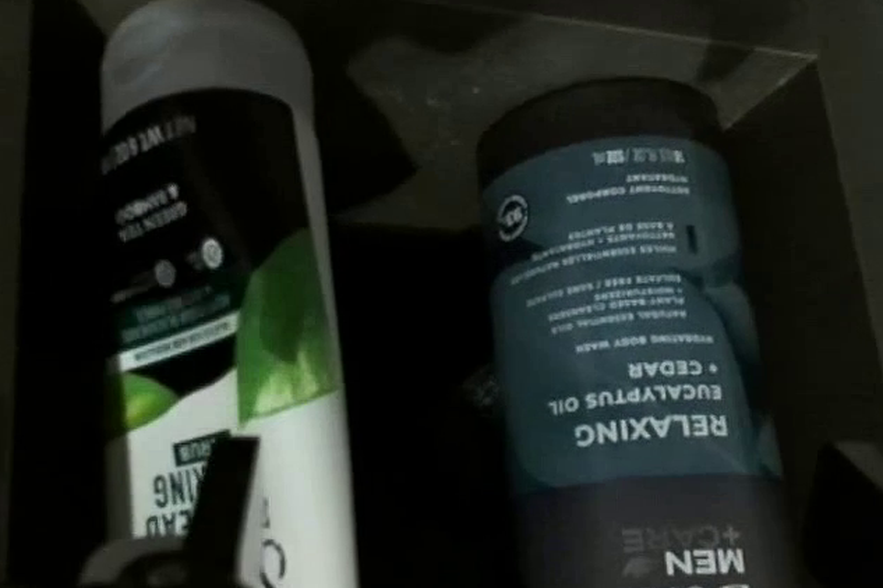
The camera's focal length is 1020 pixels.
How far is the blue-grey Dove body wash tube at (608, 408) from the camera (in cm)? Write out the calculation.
Physical span ≈ 5.8 cm
Edge pixels: (504, 424), (758, 386)
Span in pixels = √((758 - 504)² + (424 - 386)²) = 257 px
Depth = focal length · physical span / span in pixels = 1020 · 5.8 / 257 = 23.0 cm
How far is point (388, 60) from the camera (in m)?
0.234
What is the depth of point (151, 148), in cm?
20.5
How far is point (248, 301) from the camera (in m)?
0.194
